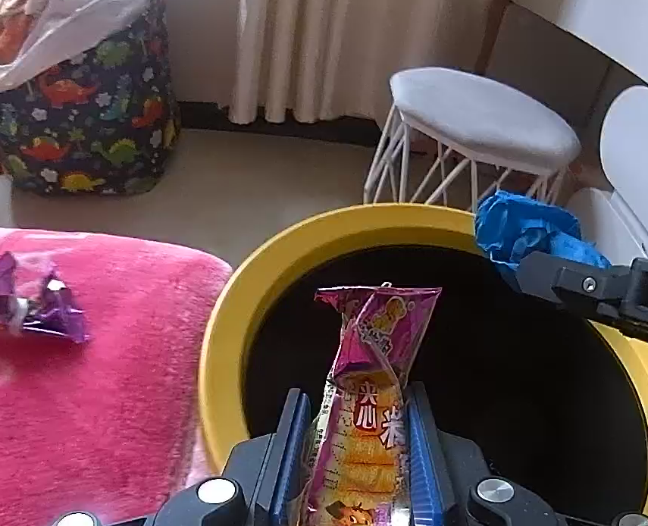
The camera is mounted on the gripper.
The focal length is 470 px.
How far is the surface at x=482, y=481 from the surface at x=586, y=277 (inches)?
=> I get 4.1 in.
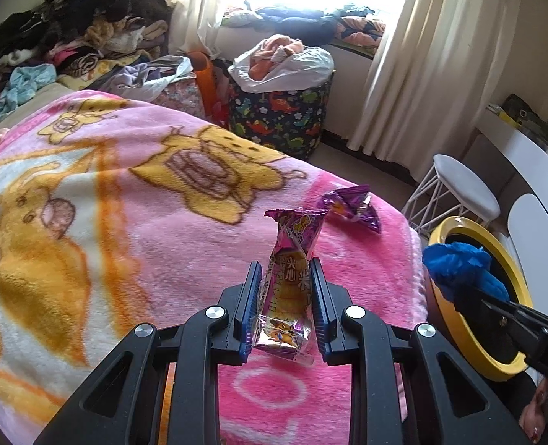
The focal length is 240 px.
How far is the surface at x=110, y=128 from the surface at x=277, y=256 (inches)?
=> I get 15.1 in.
